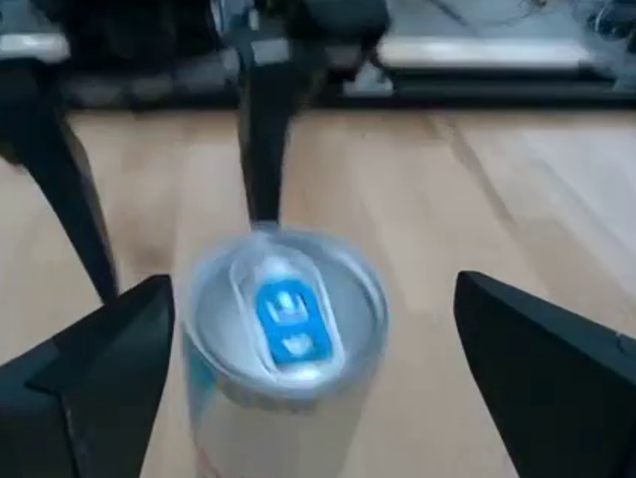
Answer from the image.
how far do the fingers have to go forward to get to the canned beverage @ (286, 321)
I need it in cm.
The along-axis distance from the fingertips to the canned beverage @ (286, 321) works out to 0.6 centimeters.
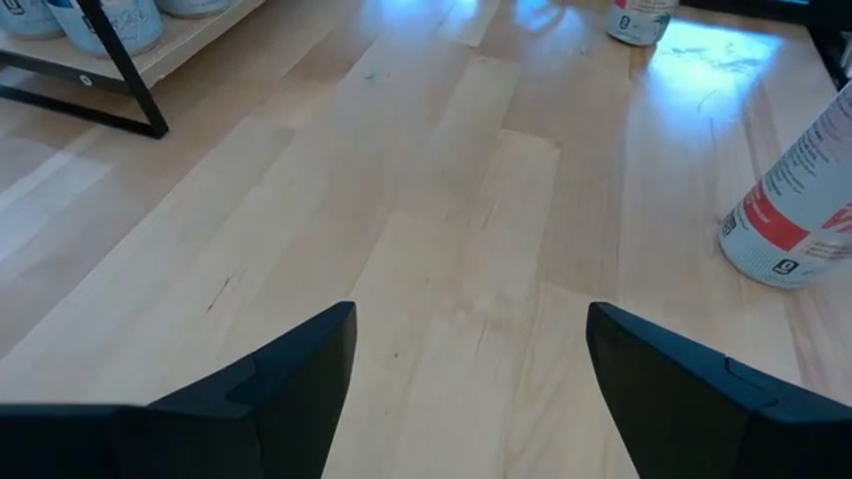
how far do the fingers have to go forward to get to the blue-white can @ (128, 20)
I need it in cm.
The along-axis distance from the fingertips to the blue-white can @ (128, 20) works out to 20.1 centimeters.
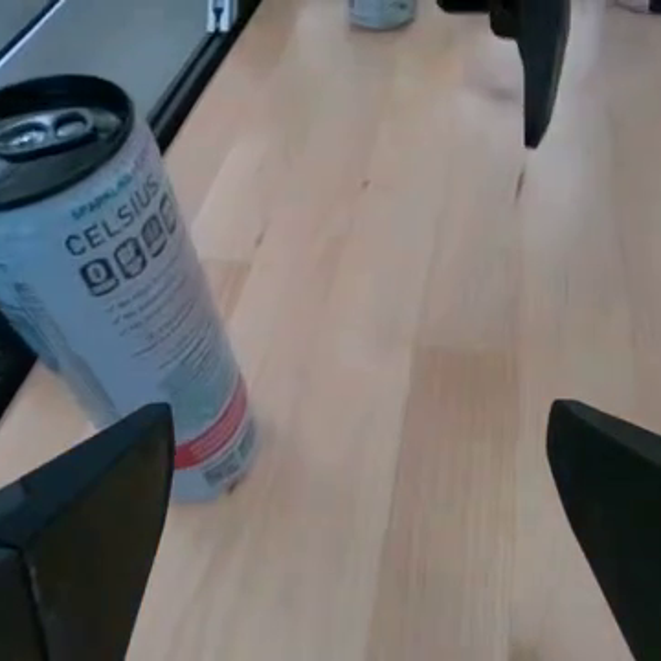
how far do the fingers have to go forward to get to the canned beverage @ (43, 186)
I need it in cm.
The along-axis distance from the fingertips to the canned beverage @ (43, 186) works out to 3.7 centimeters.
